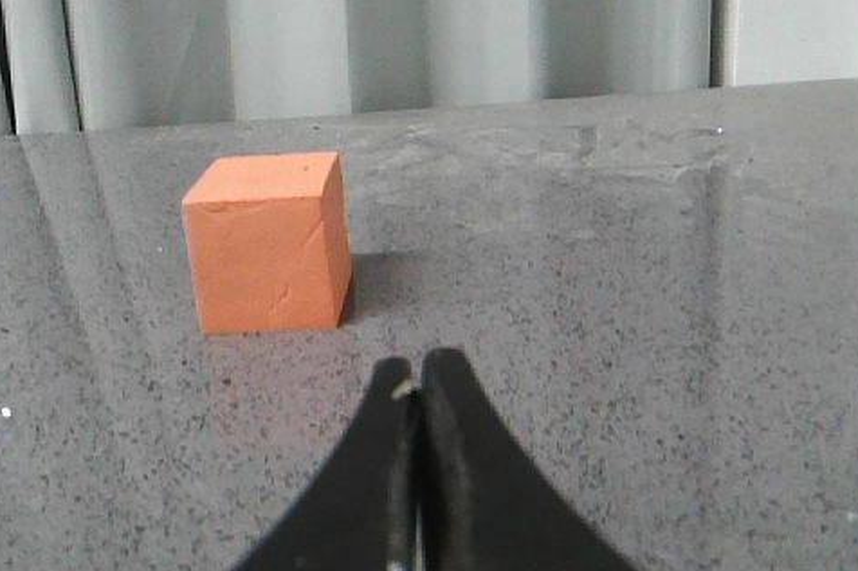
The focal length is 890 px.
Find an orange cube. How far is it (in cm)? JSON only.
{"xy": [264, 217], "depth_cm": 37.2}
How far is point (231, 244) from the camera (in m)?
0.376
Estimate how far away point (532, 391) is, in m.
0.327
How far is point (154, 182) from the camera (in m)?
0.606
